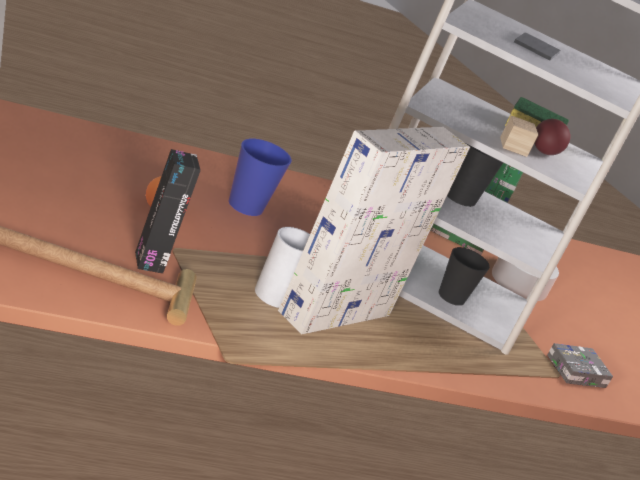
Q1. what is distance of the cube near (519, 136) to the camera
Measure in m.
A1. 1.83 m

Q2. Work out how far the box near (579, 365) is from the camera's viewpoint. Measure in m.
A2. 1.93 m

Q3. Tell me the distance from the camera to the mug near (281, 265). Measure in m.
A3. 1.76 m

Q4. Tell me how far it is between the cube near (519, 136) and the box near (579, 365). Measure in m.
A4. 0.39 m

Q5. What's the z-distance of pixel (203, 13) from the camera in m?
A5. 5.45 m

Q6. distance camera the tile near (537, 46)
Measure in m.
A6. 1.82 m

